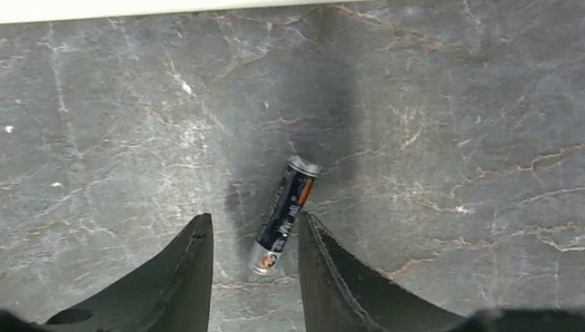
<question>What distance separates point (3, 117) from the camera?
a) 23 cm
b) 17 cm
c) 8 cm
d) 12 cm</question>
<answer>b</answer>
<question>Of point (186, 267) and point (452, 113), which lies nearer to the camera?
a) point (186, 267)
b) point (452, 113)</question>
<answer>a</answer>
<question>Distance between point (452, 113) and point (27, 1) please
a) 26 cm
b) 14 cm</question>
<answer>b</answer>
<question>Measure point (508, 228) to point (408, 95), straight line.
a) 6 cm
b) 12 cm</question>
<answer>a</answer>
<question>Checking: how far is point (511, 121) from my camera right now?
a) 16 cm
b) 8 cm
c) 4 cm</question>
<answer>a</answer>
